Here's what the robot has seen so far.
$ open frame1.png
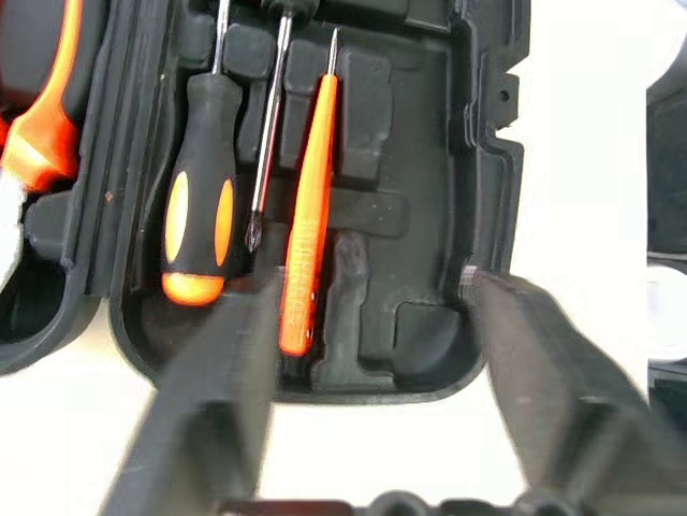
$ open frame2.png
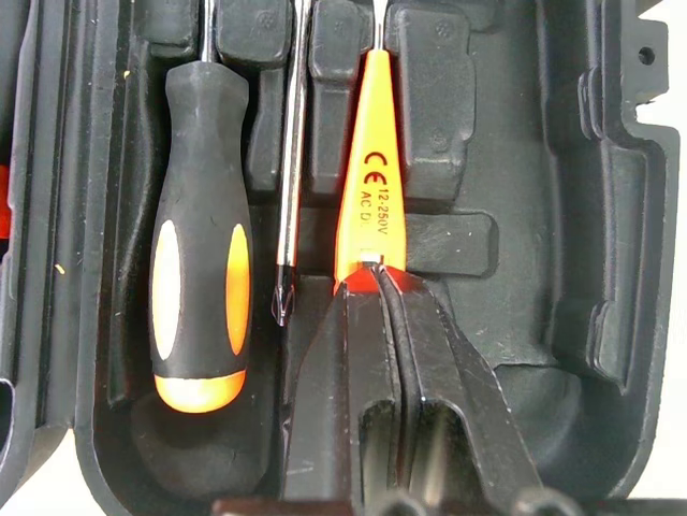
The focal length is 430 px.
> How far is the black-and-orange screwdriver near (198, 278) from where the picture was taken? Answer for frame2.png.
The depth at the black-and-orange screwdriver near (198, 278) is 92 mm.
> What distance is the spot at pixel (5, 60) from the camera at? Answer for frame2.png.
Relative to the camera, the spot at pixel (5, 60) sits at a depth of 89 mm.
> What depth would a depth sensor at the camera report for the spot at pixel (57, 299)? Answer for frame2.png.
The picture puts the spot at pixel (57, 299) at a depth of 88 mm.
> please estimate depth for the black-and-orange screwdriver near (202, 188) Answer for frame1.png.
The depth of the black-and-orange screwdriver near (202, 188) is 143 mm.
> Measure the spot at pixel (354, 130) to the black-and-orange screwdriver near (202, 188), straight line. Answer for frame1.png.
The spot at pixel (354, 130) and the black-and-orange screwdriver near (202, 188) are 59 mm apart.
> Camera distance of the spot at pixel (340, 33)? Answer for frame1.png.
The distance between the lens and the spot at pixel (340, 33) is 175 mm.
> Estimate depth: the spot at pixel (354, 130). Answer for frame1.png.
The spot at pixel (354, 130) sits 158 mm from the camera.
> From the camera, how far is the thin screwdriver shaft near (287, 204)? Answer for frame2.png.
Seen from the camera, the thin screwdriver shaft near (287, 204) lies at a depth of 103 mm.
